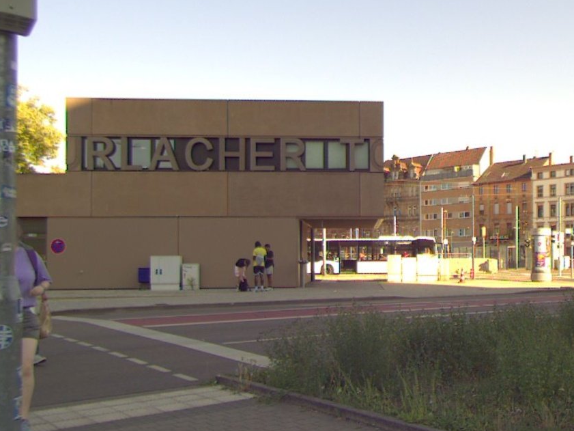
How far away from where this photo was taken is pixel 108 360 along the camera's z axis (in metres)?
9.30

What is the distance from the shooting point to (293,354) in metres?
7.62

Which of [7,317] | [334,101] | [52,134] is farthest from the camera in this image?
[52,134]

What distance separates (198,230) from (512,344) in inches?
893

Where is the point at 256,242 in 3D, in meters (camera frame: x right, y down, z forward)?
(-1.06, 0.99, 25.61)

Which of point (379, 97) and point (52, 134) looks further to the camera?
point (52, 134)

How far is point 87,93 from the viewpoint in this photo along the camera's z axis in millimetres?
29335

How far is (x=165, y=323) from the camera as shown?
13.5 meters

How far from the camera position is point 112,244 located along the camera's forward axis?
28.9 meters

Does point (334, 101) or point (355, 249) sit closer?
point (334, 101)

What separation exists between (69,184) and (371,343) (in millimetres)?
24261

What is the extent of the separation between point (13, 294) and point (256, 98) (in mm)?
26108

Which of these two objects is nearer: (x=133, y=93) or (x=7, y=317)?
(x=7, y=317)

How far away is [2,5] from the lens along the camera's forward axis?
300cm

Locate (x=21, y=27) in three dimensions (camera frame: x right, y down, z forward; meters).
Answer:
(-1.05, -0.73, 3.00)

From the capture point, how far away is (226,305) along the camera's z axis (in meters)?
17.7

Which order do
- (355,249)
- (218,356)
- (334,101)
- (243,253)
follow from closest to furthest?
(218,356) < (243,253) < (334,101) < (355,249)

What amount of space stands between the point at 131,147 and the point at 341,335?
28.3m

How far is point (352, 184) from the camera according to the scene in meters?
28.1

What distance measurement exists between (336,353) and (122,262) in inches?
906

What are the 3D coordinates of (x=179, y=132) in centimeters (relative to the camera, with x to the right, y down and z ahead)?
(-429, -327, 2910)

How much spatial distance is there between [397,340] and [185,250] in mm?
21323

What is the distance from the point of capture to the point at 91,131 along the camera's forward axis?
1152 inches
